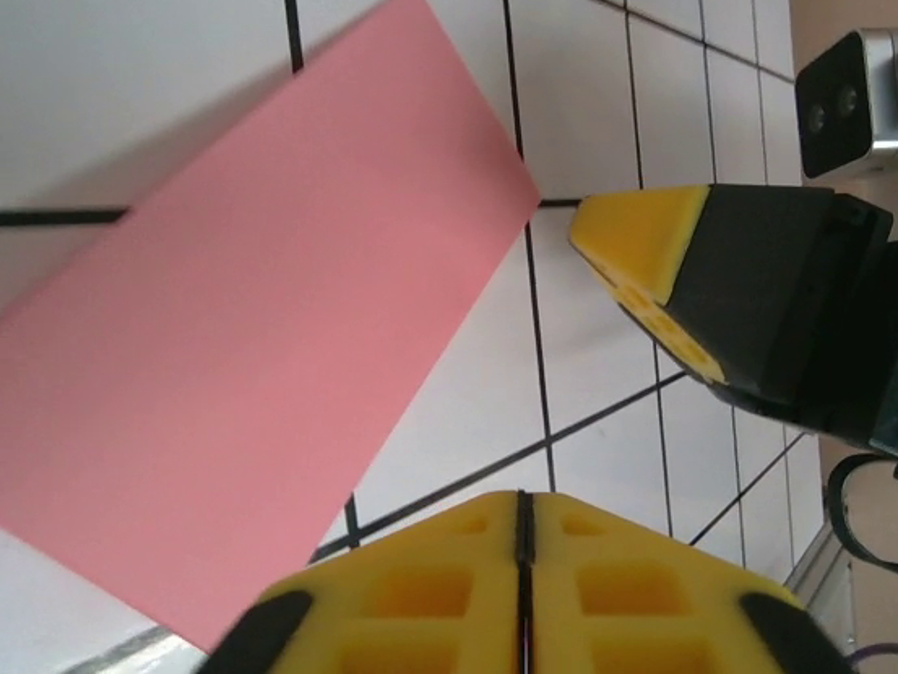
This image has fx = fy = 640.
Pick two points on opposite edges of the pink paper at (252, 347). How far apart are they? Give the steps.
Physical size ≈ 19.2 cm
Endpoints: (36, 545), (498, 125)
Size in pixels = √((498 − 36)² + (545 − 125)²) = 624 px
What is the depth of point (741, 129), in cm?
45.9
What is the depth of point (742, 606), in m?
0.062
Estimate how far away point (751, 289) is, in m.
0.174
